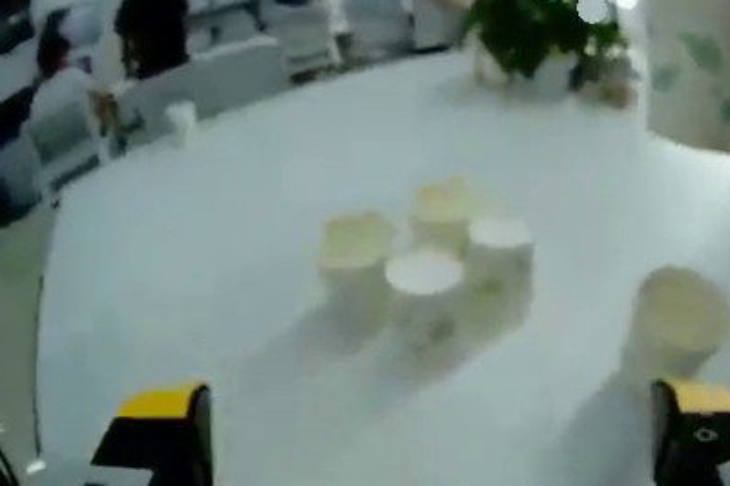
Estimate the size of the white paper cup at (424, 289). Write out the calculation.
Physical size ≈ 7.1 cm
Edges: (424, 249), (424, 349)
Size in pixels = 349 - 249 = 100 px
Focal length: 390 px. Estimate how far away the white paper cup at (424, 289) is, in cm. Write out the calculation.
Distance = focal length * physical size / size in pixels = 390 * 7.1 / 100 = 27.7 cm
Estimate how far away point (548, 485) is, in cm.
19.8
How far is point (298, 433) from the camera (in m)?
0.24
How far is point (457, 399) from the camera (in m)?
0.26
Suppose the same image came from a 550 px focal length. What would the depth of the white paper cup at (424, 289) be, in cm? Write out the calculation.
Distance = focal length * physical size / size in pixels = 550 * 7.1 / 100 = 39.0 cm
